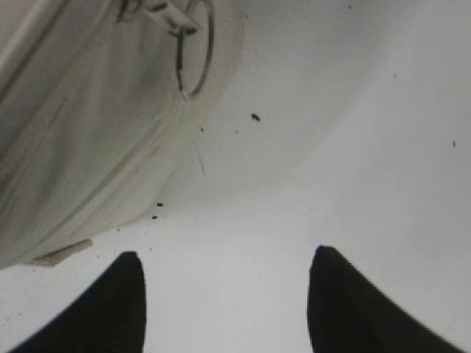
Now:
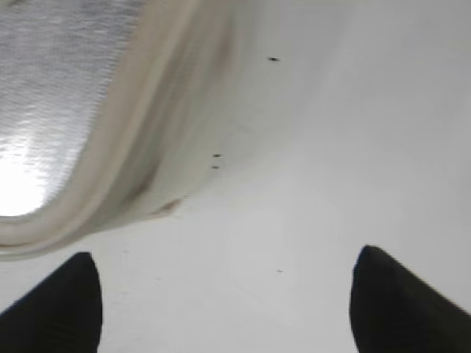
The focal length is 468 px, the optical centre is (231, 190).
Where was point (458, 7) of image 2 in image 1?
[455, 89]
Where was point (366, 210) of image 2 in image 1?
[265, 289]
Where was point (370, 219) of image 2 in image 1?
[266, 299]
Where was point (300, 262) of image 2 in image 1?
[178, 317]
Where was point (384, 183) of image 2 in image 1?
[295, 266]
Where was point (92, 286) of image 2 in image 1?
on the gripper
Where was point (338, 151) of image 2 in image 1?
[256, 213]
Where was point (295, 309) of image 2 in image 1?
out of view
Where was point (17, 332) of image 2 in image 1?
on the gripper
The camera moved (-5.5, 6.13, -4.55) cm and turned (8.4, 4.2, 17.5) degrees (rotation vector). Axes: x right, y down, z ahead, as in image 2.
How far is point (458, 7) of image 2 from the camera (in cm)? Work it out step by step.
In image 1: (455, 89)
Lens distortion: small
Corrected for the turn = (455, 89) rotated by (-8.4, -4.2, -17.5) degrees = (381, 106)
Parallax in y = 106 - 7 = 99 px
Pixels from centre = 106 - 190 = -84 px
Depth = (focal length · move down - pixels from centre · move ahead) / parallax = (468 · 6.13 - (-84) · (-4.55)) / 99 = (2868.84 - 382.2) / 99 = 2486.64 / 99 = 25.1 cm
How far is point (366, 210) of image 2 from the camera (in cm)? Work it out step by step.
In image 1: (265, 289)
Lens distortion: small
Corrected for the turn = (265, 289) rotated by (-8.4, -4.2, -17.5) degrees = (272, 351)
Parallax in y = 351 - 210 = 141 px
Pixels from centre = 351 - 190 = 161 px
Depth = (focal length · move down - pixels from centre · move ahead) / parallax = (468 · 6.13 - 161 · (-4.55)) / 141 = (2868.84 - (-732.55)) / 141 = 3601.39 / 141 = 25.5 cm
